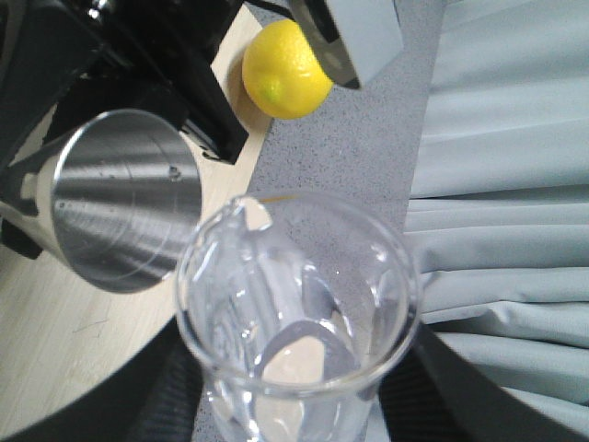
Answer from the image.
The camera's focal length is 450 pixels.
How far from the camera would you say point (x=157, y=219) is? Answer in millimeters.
Approx. 137 mm.
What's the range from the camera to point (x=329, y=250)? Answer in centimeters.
Approx. 11.9 cm.
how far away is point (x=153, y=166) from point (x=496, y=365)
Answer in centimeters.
Approx. 46.0 cm.
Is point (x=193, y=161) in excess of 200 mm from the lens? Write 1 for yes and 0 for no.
0
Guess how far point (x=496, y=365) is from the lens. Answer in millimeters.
Approx. 476 mm.
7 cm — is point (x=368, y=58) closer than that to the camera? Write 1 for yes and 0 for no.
0
